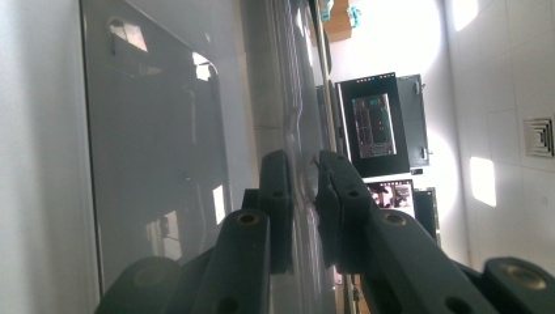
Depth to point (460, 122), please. 368.9 centimeters.
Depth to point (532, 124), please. 254.5 centimeters.
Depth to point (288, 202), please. 7.8 centimeters.
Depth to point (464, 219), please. 377.6 centimeters.
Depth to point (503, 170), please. 298.0 centimeters.
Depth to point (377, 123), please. 169.2 centimeters.
